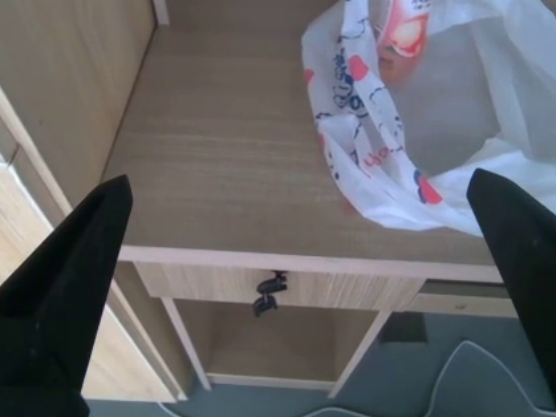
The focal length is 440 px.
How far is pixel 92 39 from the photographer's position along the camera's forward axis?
0.370m

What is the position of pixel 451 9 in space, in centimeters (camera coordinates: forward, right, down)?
(48.5, 19.1, -21.7)

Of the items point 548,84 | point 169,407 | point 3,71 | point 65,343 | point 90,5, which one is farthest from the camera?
point 169,407

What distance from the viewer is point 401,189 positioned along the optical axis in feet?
1.167

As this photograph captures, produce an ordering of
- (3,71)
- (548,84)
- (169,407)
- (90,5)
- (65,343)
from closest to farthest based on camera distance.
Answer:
(65,343)
(3,71)
(90,5)
(548,84)
(169,407)

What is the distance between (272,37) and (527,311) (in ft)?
1.588

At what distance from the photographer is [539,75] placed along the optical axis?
0.430m

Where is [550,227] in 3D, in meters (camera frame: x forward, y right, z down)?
(0.100, 0.060, 0.004)

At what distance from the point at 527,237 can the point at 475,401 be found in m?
1.023

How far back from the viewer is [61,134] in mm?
330

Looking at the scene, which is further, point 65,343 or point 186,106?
point 186,106

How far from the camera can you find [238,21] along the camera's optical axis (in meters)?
0.544

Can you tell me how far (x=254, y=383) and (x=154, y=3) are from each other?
733 mm

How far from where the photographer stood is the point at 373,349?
3.365 feet

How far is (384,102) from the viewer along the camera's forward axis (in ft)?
1.246

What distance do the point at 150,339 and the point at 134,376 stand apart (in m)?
0.148

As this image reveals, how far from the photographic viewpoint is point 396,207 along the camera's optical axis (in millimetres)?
362

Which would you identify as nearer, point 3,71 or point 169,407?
point 3,71

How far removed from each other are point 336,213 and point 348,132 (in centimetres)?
7.2

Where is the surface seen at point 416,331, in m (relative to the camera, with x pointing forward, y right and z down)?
(1.042, 0.325, 0.286)

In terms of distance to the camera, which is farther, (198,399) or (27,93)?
(198,399)

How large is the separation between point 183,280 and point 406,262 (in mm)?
220

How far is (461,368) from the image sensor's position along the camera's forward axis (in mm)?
1001
